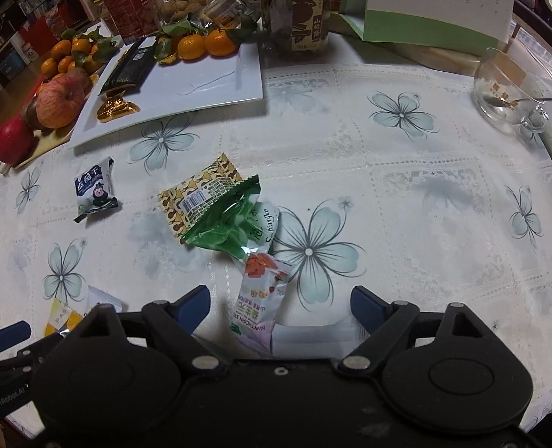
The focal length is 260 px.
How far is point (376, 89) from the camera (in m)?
0.249
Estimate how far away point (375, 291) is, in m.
0.179
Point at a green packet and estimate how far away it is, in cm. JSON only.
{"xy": [231, 221], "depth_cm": 17.1}
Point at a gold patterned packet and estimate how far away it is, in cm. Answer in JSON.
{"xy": [200, 193], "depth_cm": 19.1}
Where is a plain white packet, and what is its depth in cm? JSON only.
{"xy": [311, 339], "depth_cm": 15.2}
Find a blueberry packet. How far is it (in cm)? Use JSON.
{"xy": [95, 193], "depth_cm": 19.3}
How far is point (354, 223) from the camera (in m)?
0.197
